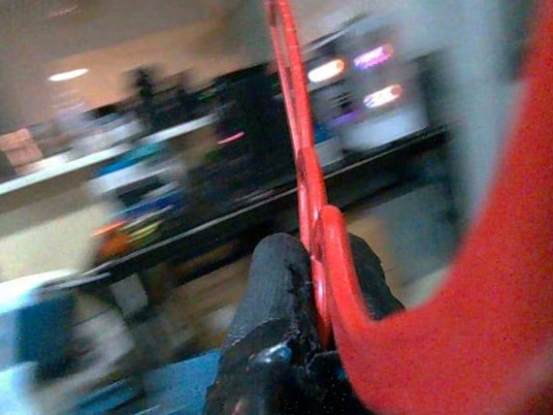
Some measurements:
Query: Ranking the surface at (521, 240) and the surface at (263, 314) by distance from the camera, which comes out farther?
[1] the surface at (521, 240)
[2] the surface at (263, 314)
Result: [2] the surface at (263, 314)
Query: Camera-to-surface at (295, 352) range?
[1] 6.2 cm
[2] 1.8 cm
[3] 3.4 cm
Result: [1] 6.2 cm
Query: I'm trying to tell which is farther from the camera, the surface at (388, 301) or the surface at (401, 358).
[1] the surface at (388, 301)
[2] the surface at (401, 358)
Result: [1] the surface at (388, 301)
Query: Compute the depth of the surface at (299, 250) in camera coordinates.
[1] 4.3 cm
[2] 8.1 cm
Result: [2] 8.1 cm
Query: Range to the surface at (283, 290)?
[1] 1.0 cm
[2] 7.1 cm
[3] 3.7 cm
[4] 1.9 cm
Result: [2] 7.1 cm
